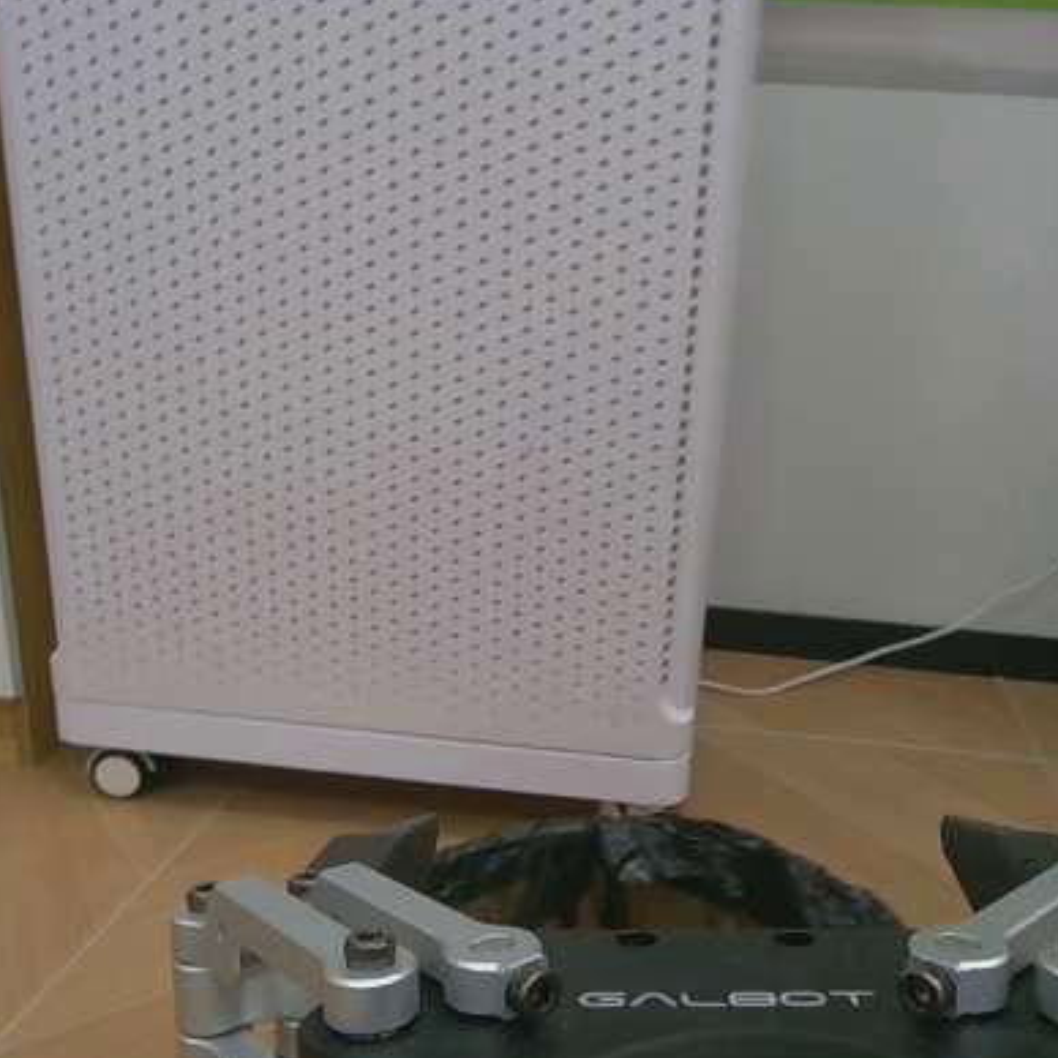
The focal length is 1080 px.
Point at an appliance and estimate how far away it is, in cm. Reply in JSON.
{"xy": [350, 331], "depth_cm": 82.1}
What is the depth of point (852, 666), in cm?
138.5
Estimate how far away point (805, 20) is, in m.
1.185
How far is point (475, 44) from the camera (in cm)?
75.0
